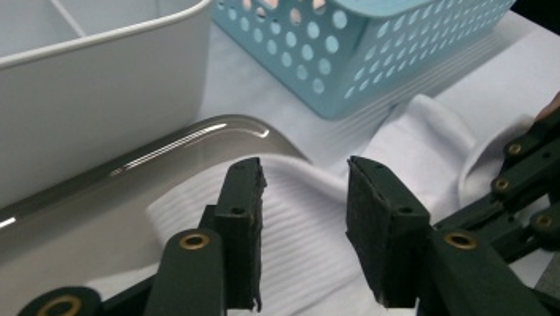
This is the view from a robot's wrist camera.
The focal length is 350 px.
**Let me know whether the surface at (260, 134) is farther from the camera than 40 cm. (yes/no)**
No.

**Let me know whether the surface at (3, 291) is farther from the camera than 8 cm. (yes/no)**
Yes.

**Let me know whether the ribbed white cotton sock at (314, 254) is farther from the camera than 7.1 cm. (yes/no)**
Yes.

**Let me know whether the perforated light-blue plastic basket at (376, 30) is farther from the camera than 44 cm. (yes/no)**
No.

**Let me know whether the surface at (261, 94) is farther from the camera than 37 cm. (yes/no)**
No.

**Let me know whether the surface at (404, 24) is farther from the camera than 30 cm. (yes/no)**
No.

